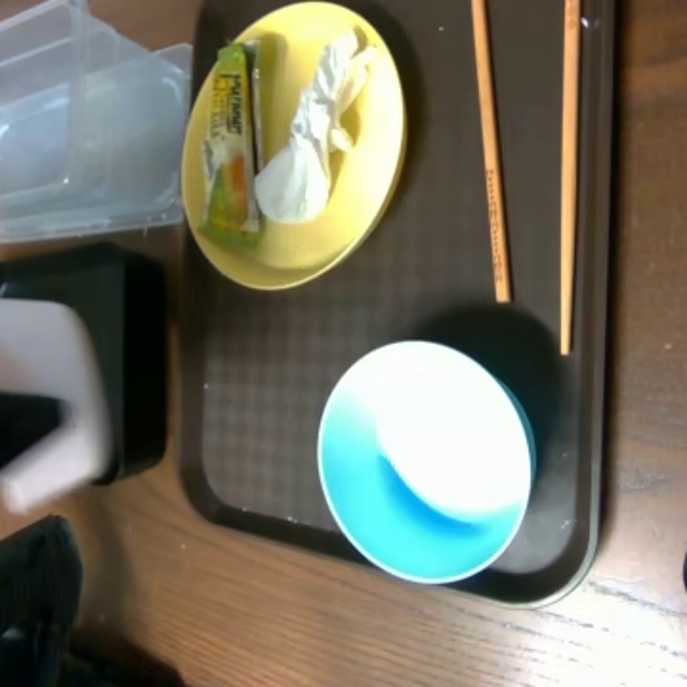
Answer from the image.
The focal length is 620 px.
The forward offset of the crumpled white scrap at column 310, row 132 from the gripper's fingertips along the tool axis is 12.3in.
To bring the tool in line with the crumpled white scrap at column 310, row 132, nudge it left.
From the current fingertip position, the green-and-yellow wrapper at column 233, row 132 is reached by moving 3.8in left, 1.0in up and 14.6in forward.
